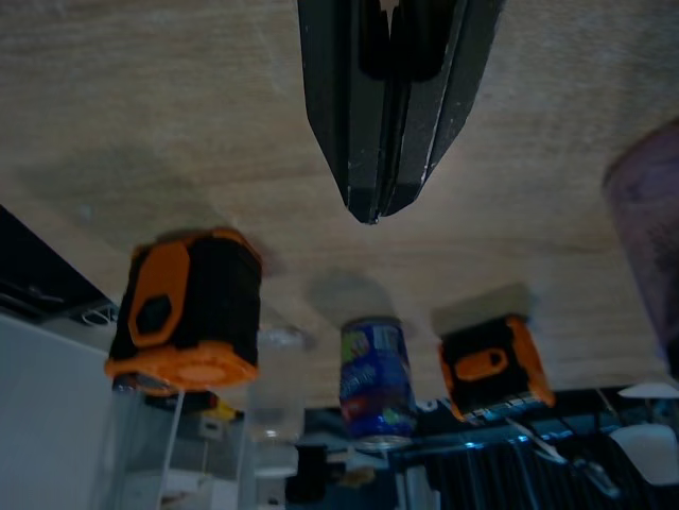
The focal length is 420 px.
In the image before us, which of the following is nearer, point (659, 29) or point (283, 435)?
point (659, 29)

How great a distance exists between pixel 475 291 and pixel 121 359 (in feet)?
0.862

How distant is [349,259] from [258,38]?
167mm

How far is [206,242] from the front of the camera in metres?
0.252

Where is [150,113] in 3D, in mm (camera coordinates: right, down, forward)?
(-84, -65, 188)

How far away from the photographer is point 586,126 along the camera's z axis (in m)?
0.209

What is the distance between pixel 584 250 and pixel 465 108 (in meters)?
0.281

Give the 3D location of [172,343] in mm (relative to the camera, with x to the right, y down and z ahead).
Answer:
(-88, 43, 221)

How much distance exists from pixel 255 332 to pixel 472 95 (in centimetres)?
21.7

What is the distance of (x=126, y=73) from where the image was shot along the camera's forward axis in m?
0.171

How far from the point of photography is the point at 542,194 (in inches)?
9.91

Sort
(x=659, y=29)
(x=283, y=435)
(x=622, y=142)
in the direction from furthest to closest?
1. (x=283, y=435)
2. (x=622, y=142)
3. (x=659, y=29)

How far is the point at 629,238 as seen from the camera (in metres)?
0.220

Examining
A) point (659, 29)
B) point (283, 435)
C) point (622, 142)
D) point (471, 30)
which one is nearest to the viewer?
point (471, 30)

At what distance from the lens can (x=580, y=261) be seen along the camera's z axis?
0.322 meters

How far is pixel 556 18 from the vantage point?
0.162 meters

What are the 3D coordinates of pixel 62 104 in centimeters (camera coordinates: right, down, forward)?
(-12.0, -6.6, 18.2)

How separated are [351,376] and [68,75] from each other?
0.284 meters

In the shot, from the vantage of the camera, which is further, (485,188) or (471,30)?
(485,188)

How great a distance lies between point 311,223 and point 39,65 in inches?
5.88

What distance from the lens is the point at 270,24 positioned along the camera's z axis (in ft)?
0.521

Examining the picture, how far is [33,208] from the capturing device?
0.774ft

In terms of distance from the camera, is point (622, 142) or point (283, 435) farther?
point (283, 435)
